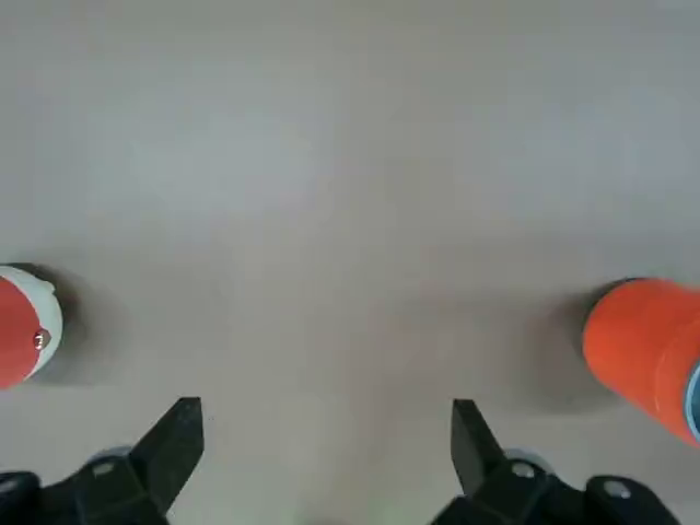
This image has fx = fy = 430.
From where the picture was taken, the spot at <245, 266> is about 639 mm away.
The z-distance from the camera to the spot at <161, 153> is 616 mm.
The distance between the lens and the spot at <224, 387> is 667 mm.
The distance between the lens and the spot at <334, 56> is 594 mm.
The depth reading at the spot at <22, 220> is 632 mm.
